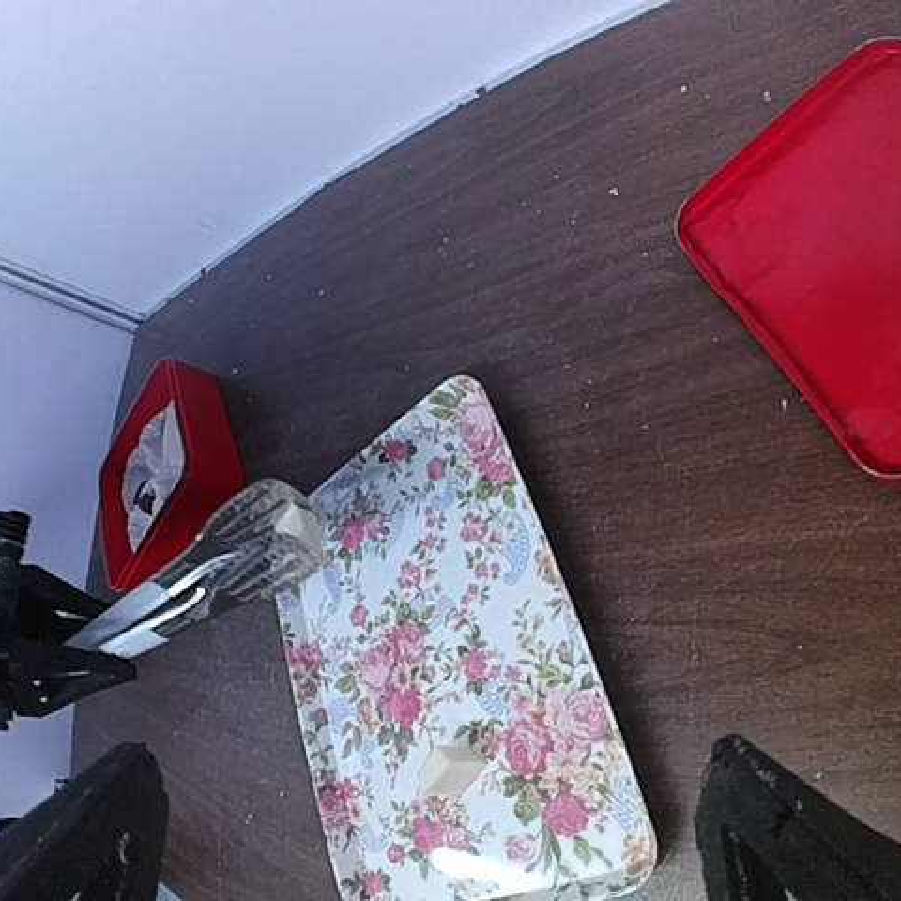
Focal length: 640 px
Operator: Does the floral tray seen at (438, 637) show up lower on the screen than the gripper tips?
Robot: No.
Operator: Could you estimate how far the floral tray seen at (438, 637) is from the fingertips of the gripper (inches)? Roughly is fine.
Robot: 10 inches.
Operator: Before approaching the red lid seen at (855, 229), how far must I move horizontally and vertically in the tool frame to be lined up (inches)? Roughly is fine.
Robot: Right by 8 inches / up by 3 inches.
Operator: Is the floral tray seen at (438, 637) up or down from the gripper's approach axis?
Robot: Down.
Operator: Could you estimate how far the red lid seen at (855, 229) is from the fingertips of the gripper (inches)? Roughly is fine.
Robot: 12 inches.
